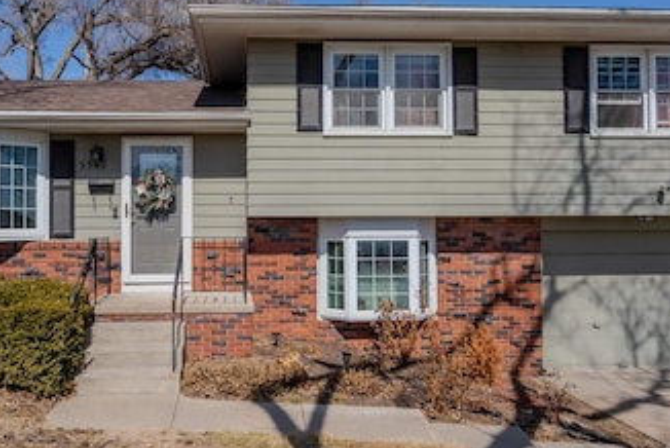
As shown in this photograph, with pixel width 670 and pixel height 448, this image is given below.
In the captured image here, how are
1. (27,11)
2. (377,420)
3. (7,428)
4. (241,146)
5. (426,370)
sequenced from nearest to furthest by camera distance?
(7,428) → (377,420) → (426,370) → (241,146) → (27,11)

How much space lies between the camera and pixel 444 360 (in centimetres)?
754

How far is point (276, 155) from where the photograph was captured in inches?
296

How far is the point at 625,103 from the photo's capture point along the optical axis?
331 inches

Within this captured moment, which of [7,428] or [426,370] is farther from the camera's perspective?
[426,370]

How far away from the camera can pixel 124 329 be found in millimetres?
6853

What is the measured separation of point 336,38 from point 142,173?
11.6 ft

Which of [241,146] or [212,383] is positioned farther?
[241,146]

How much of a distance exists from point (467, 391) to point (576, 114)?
13.1 ft

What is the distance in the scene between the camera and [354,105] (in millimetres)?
7778

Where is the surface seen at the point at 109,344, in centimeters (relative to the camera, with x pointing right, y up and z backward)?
(-267, -142, -655)

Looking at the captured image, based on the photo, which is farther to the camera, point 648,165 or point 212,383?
point 648,165

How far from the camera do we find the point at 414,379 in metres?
7.22

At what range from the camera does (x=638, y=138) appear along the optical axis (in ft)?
27.3

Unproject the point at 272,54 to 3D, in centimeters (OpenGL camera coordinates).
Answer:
(-85, 224, -754)

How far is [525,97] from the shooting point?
8.13 m

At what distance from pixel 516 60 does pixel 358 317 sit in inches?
159

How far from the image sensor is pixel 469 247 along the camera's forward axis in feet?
27.4

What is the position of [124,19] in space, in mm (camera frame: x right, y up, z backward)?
(-8206, 7953, -21363)

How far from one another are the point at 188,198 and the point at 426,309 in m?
3.83

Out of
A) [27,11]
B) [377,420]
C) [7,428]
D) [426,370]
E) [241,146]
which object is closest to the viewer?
[7,428]

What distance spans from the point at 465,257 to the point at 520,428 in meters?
2.75

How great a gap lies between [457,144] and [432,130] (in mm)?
376
